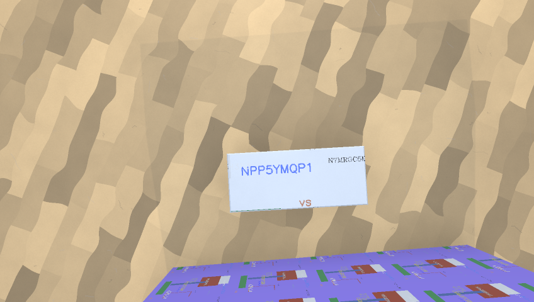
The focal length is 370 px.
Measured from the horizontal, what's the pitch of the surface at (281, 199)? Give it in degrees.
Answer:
0
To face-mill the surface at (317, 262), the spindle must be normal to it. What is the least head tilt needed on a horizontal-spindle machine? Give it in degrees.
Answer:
0
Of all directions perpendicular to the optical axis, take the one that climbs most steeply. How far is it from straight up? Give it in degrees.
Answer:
88
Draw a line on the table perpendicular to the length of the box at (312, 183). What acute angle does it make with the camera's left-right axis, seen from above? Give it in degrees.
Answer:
87
